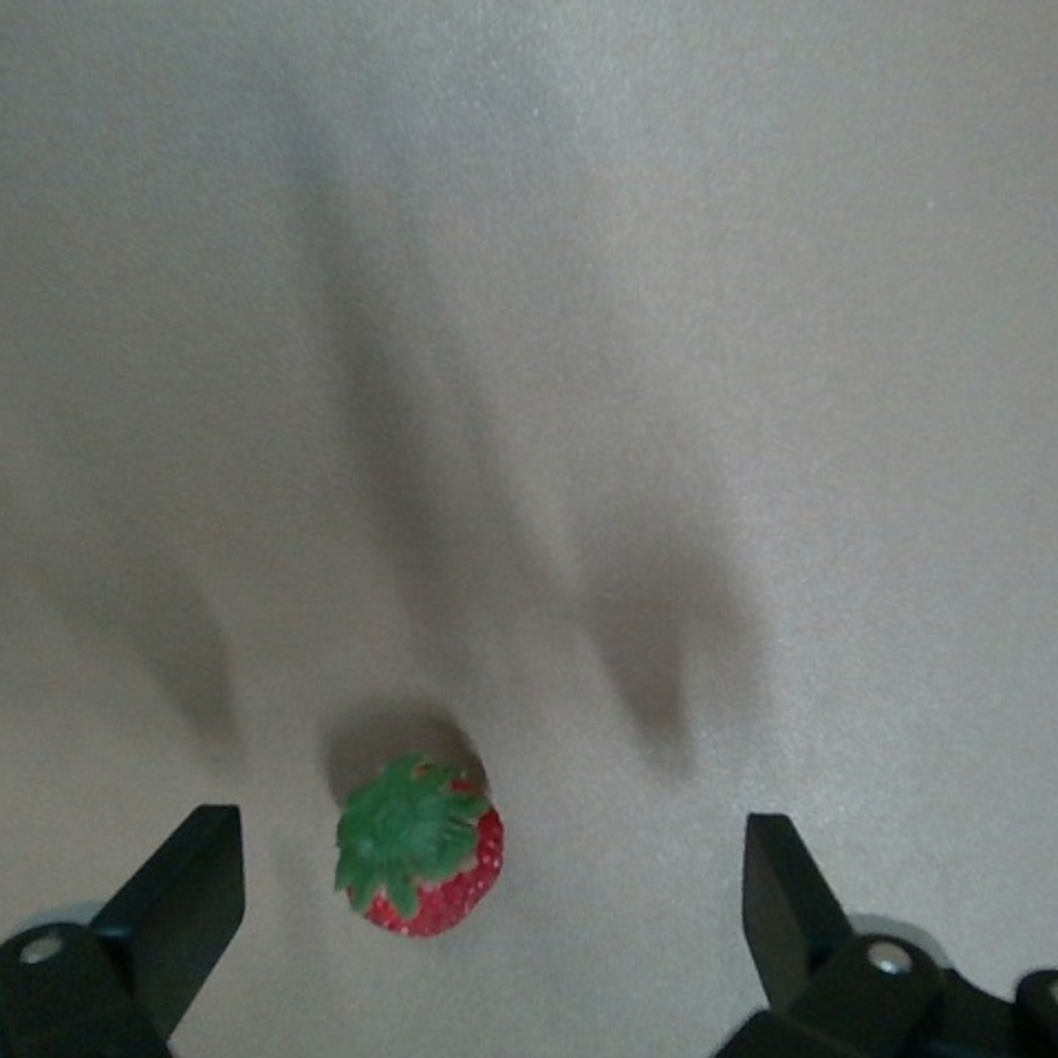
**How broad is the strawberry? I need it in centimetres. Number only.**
3.0

